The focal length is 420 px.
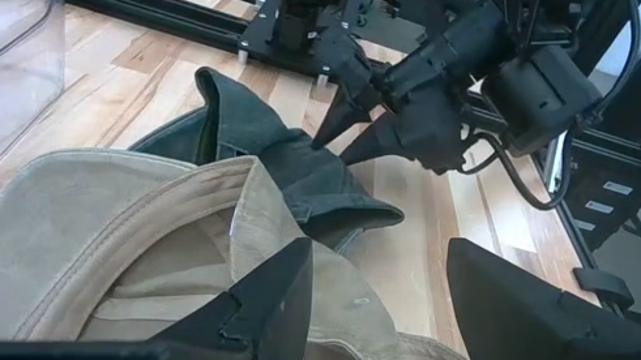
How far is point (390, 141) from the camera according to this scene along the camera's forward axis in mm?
338

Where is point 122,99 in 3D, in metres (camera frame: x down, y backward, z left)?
(-0.081, -0.437, 0.199)

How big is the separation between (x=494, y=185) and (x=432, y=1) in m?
0.255

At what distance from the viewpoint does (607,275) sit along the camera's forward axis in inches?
16.01

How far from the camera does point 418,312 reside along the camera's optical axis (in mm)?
330

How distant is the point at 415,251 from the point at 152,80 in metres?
0.337

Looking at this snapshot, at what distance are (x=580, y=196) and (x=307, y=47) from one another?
473mm

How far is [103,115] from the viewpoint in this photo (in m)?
0.412

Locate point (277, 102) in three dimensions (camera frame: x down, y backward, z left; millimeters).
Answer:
(-92, -509, 50)

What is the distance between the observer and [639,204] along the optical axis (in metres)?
0.637

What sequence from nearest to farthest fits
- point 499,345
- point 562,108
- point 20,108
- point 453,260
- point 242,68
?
point 499,345 → point 453,260 → point 562,108 → point 20,108 → point 242,68

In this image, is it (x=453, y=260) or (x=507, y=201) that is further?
(x=507, y=201)

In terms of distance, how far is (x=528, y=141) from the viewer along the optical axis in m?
0.294

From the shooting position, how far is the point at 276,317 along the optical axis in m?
0.068

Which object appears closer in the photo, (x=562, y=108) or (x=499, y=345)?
(x=499, y=345)

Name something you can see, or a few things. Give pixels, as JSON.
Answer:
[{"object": "tan hat", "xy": [148, 247]}]

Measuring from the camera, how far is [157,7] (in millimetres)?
582

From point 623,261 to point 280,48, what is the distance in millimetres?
2076
